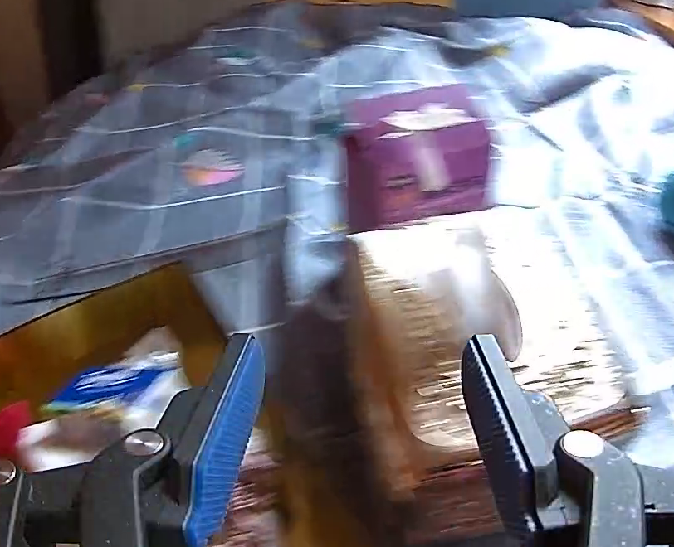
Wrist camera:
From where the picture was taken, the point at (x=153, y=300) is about 15.2 inches away.
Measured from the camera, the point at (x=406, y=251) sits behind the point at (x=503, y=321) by 2.5 inches.
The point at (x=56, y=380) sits 14.3 inches from the camera.
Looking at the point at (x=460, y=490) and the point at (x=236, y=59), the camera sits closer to the point at (x=460, y=490).
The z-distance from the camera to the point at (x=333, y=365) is 14.1 inches.
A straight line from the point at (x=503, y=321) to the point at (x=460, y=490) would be 3.0 inches long.
